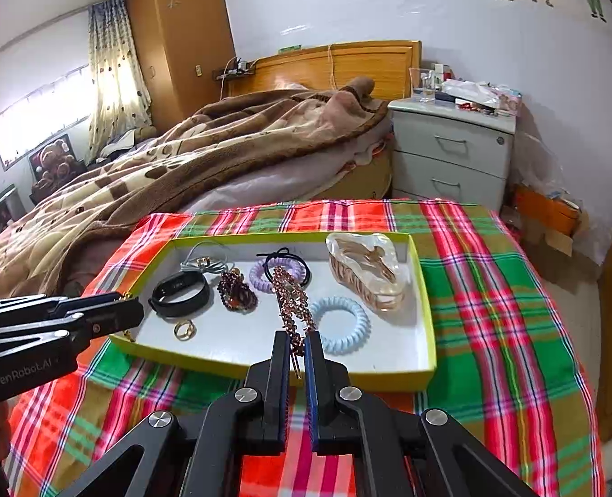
Tell me if the surface at <166, 127> is beyond 2.9 m from the camera. Yes or no? -> No.
Given the surface at <122, 86> and the surface at <386, 89>, return the one closer to the camera. -> The surface at <386, 89>.
depth from camera for the surface at <72, 176> -> 1.45 m.
Which has the larger depth value, the surface at <452, 292> or the surface at <129, 109>? -> The surface at <129, 109>.
Can you estimate how far the surface at <386, 89> is from the surface at <129, 109>? -> 2.20 m.
Give me the range from the camera to the surface at <449, 430>. -> 0.05 m.
Taking depth into account, what's the distance between the surface at <452, 292> and the surface at <122, 86>? -> 2.79 m.
